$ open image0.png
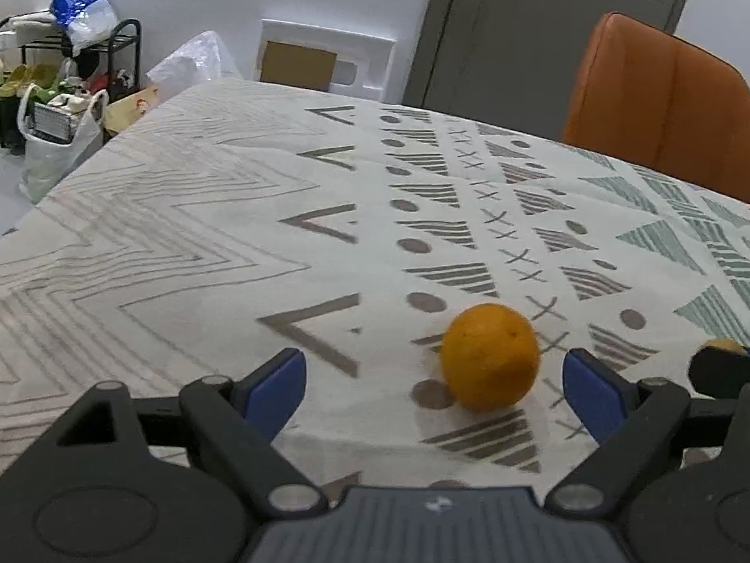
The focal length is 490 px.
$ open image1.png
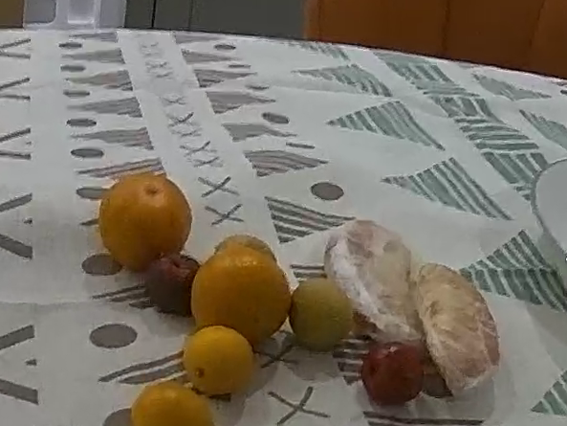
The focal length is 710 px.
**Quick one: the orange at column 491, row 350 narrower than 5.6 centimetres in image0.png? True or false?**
True.

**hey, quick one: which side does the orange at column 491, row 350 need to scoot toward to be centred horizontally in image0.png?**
Left.

